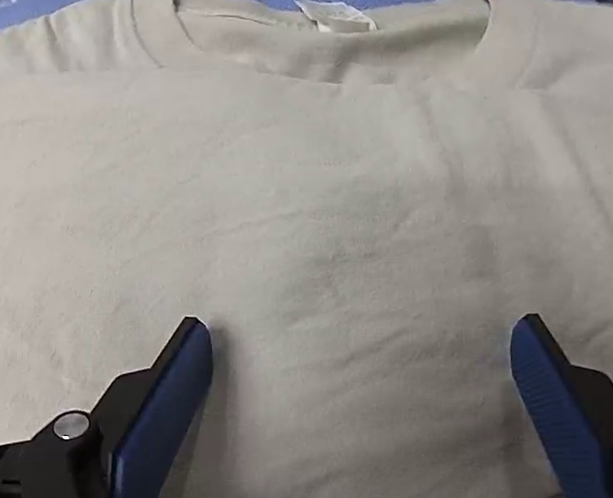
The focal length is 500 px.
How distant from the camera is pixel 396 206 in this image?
14.3 cm

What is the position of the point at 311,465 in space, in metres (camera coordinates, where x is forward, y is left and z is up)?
(0.104, 0.000, -0.048)

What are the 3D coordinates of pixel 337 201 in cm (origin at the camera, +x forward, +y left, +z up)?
(14.4, -0.9, 1.4)

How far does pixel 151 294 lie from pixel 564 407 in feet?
0.326

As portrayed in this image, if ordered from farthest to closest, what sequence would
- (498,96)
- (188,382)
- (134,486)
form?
(498,96) > (188,382) > (134,486)

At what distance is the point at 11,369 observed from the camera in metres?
0.112

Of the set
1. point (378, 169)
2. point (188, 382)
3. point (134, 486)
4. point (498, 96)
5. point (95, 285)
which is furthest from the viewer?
point (498, 96)

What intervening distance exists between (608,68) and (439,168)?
0.117 m

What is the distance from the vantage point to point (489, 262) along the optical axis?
0.132 metres

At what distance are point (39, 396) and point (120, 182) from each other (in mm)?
68

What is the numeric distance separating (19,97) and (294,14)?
0.394 ft

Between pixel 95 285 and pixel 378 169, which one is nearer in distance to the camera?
pixel 95 285

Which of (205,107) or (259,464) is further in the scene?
(205,107)

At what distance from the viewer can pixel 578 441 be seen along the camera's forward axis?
0.074 meters

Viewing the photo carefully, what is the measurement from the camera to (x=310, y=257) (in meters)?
0.133

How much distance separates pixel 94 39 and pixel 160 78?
46mm

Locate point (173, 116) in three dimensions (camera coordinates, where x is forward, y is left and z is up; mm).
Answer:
(159, 45, 43)

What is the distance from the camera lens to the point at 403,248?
0.135 m

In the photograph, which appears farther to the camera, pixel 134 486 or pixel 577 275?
pixel 577 275

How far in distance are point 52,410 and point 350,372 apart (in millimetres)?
74

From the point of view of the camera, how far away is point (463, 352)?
0.389 feet

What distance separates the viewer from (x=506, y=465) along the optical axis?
10.4 centimetres

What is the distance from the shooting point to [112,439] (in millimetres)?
76
